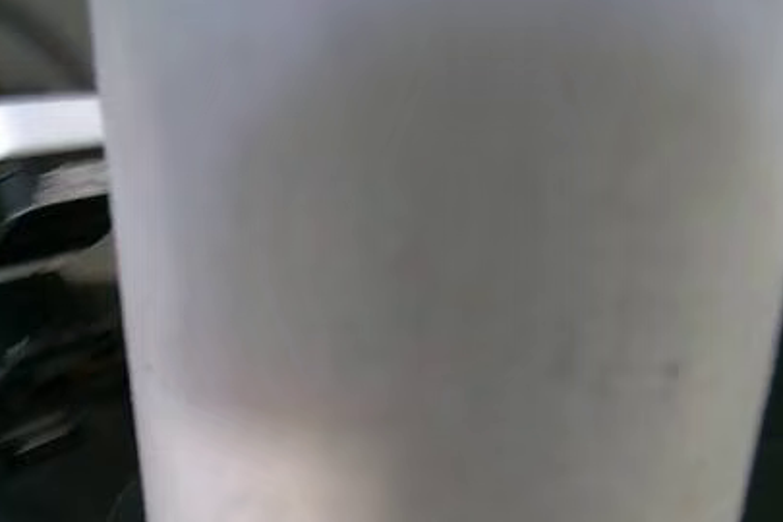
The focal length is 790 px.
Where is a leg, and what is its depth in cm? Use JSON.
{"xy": [464, 391], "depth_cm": 5.2}
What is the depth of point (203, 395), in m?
0.056
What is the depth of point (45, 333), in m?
0.219
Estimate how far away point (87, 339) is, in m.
0.224
